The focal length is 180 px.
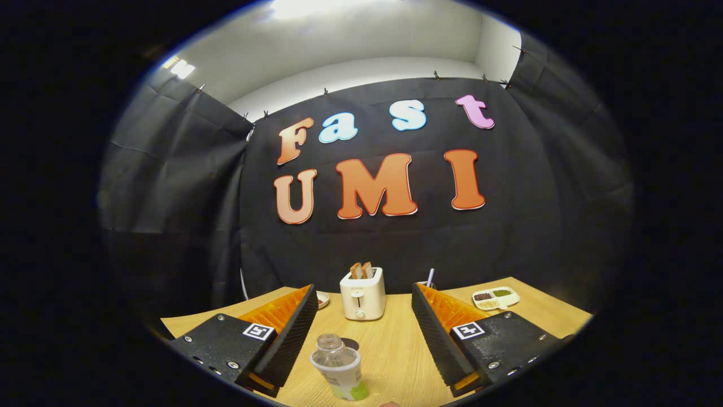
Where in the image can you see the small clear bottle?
[339, 367]

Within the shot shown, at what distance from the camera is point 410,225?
0.732 m

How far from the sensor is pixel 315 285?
82.0 cm

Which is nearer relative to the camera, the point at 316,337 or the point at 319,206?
the point at 316,337

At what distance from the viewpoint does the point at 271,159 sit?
41.37 inches

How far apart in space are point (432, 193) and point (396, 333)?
1.972 ft

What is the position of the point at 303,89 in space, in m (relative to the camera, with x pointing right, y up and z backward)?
(-0.677, 1.494, -1.493)

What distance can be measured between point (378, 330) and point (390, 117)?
1032 mm

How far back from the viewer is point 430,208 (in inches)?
28.33

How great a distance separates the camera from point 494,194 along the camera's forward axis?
64.6 cm

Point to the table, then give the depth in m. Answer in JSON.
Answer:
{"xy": [395, 345], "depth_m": 0.307}

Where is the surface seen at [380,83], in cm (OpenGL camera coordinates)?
(9.1, 95.4, -93.9)

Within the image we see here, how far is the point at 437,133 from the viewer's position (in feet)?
2.487

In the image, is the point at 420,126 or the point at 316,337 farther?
the point at 420,126

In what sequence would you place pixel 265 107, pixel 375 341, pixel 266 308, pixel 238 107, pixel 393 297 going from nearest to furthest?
1. pixel 266 308
2. pixel 375 341
3. pixel 393 297
4. pixel 265 107
5. pixel 238 107

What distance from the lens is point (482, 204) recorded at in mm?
657

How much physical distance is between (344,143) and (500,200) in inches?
31.60

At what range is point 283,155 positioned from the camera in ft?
3.345

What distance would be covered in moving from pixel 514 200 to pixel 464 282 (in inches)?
17.97
